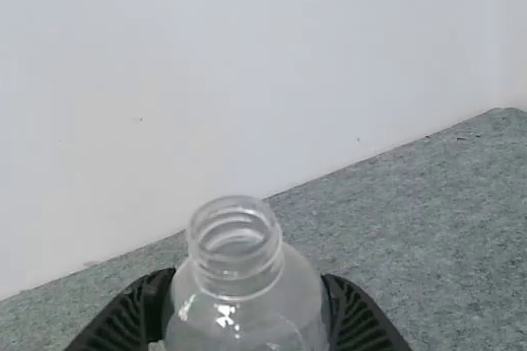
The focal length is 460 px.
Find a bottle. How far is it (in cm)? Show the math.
Pixel: (246, 331)
Edges: (170, 313), (329, 313)
Size in pixels = 329 - 170 = 159 px
Actual size ~ 4.0 cm
Depth = focal length * actual size / size in pixels = 460 * 4.0 / 159 = 11.6 cm
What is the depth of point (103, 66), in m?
0.422
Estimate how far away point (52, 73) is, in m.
0.411
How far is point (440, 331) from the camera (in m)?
0.304
